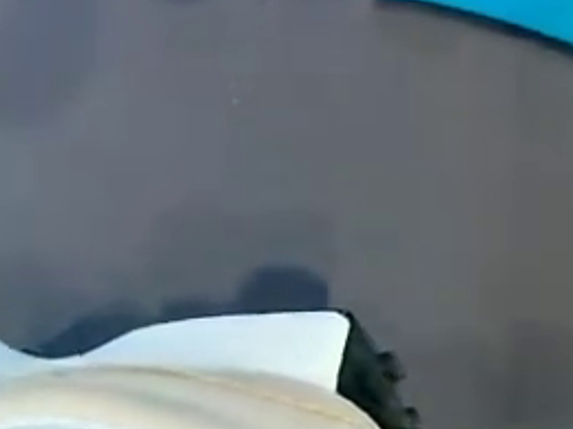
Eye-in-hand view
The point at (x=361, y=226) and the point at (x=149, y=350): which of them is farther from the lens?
The point at (x=361, y=226)

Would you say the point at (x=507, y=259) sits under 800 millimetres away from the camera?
Yes

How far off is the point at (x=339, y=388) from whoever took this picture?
Roughly 109 millimetres

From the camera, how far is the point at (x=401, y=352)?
Roughly 361 millimetres

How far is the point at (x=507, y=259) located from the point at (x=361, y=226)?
Roughly 131 millimetres

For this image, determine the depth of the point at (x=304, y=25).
Roughly 387 millimetres

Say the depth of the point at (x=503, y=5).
Roughly 356 millimetres

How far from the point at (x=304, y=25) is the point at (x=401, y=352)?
Roughly 293 millimetres

